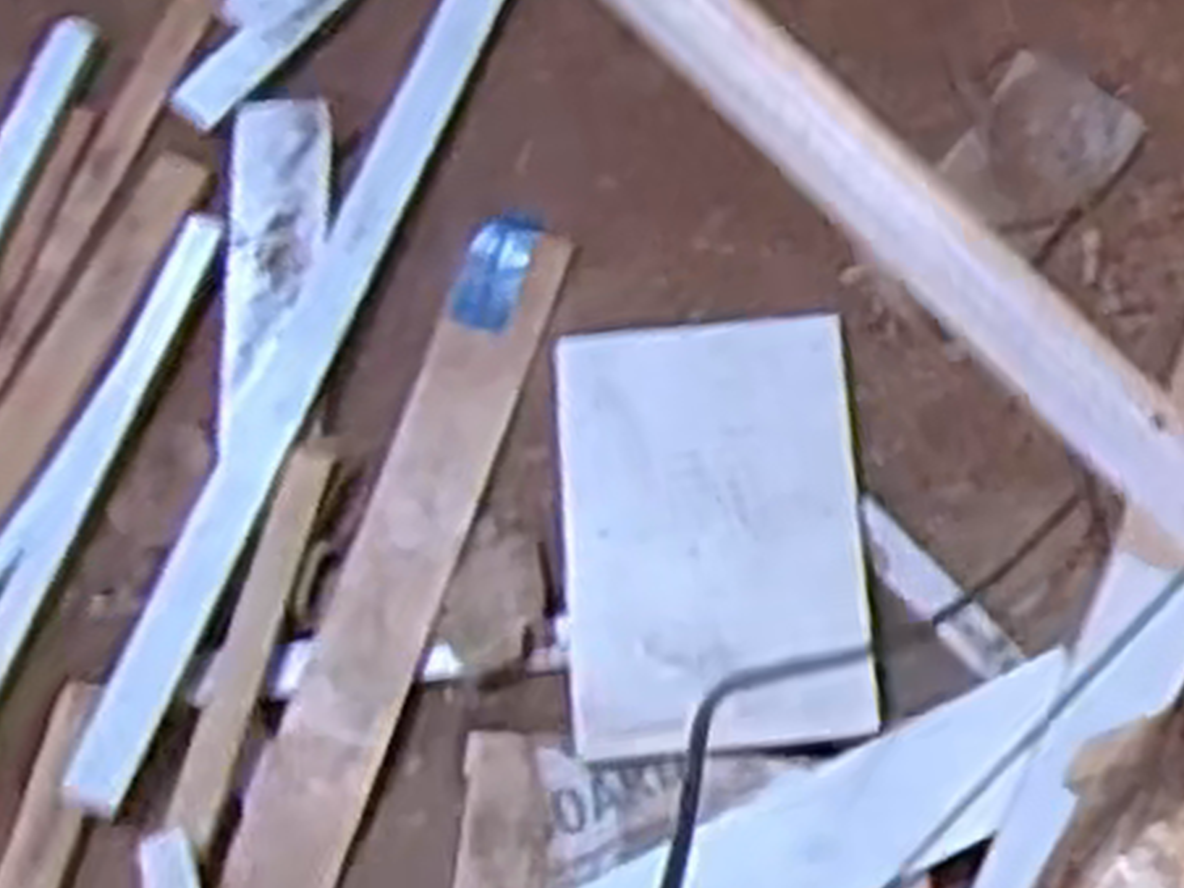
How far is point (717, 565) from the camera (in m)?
1.206
